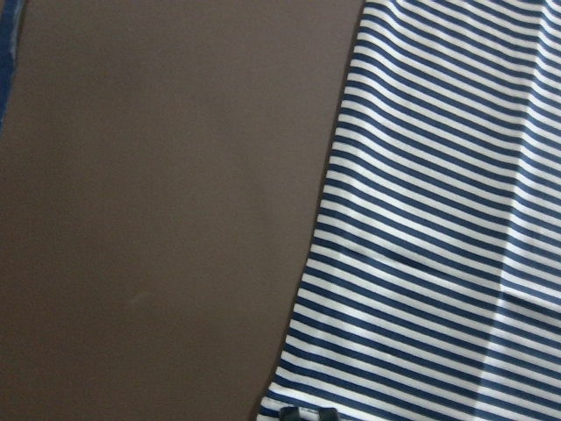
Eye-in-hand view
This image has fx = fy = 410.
point [545, 271] depth from viewpoint - 18 cm.
depth at point [534, 310] - 18 cm.
camera depth of point [273, 227] - 17 cm.
estimated depth of point [424, 387] - 17 cm.
viewer distance to point [88, 37] - 17 cm.
point [534, 310] to point [493, 299] dist - 2 cm.
